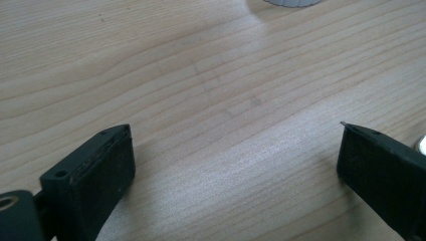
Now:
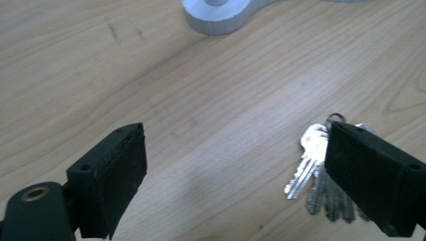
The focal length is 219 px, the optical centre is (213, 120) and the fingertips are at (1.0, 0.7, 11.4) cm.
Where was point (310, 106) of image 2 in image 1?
[419, 105]
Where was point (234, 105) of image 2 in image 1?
[312, 88]
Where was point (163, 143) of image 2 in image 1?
[209, 120]
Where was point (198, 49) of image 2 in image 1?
[263, 18]
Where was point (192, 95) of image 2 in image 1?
[254, 67]
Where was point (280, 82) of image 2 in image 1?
[373, 70]
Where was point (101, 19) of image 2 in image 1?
out of view
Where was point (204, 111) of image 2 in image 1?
[270, 89]
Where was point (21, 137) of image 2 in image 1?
[3, 82]
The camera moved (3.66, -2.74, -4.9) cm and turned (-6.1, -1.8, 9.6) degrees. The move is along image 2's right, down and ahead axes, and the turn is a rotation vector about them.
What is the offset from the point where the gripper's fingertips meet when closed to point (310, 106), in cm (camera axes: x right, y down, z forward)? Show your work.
Match in image 1: (419, 105)
Lens distortion: small
Corrected for the turn = (419, 105) rotated by (6.1, 1.8, -9.6) degrees = (429, 44)
Disparity in x = 429 - 310 = 119 px
Pixels from centre = 429 - 213 = 216 px
Depth = (focal length * move right - pixels from centre * move ahead) / disparity = (219 * 3.66 - 216 * (-4.9)) / 119 = (801.54 - (-1058.4)) / 119 = 1859.94 / 119 = 15.6 cm
Right of the camera = (x - centre x) * depth / focal length = (310 - 213) * 15.6 / 219 = 6.9 cm
Down from the camera = (y - centre y) * depth / focal length = (106 - 120) * 15.6 / 219 = -1.0 cm
Offset = (right, down, depth) - fingertips = (6.9, -1.0, 15.6) - (1.0, 0.7, 11.4) = (5.9, -1.7, 4.2) cm
Is that point where the fingertips would close? no
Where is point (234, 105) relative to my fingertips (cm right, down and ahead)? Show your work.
Match in image 1: (312, 88)
Lens distortion: small
Corrected for the turn = (312, 88) rotated by (6.1, 1.8, -9.6) degrees = (314, 46)
Disparity in x = 314 - 234 = 80 px
Pixels from centre = 314 - 213 = 101 px
Depth = (focal length * move right - pixels from centre * move ahead) / disparity = (219 * 3.66 - 101 * (-4.9)) / 80 = (801.54 - (-494.9)) / 80 = 1296.44 / 80 = 16.2 cm
Right of the camera = (x - centre x) * depth / focal length = (234 - 213) * 16.2 / 219 = 1.6 cm
Down from the camera = (y - centre y) * depth / focal length = (105 - 120) * 16.2 / 219 = -1.1 cm
Offset = (right, down, depth) - fingertips = (1.6, -1.1, 16.2) - (1.0, 0.7, 11.4) = (0.6, -1.8, 4.8) cm
Is that point where the fingertips would close? no
